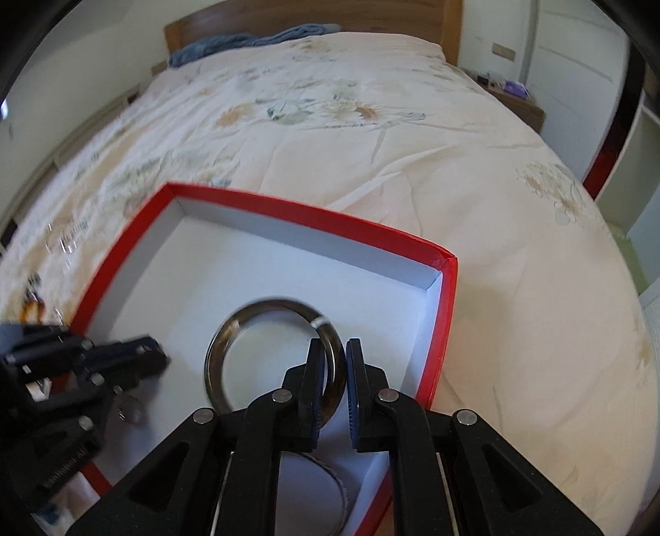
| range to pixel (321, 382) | 9.4 cm |
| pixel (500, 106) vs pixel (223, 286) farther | Pixel (500, 106) |
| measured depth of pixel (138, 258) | 14.9 cm |
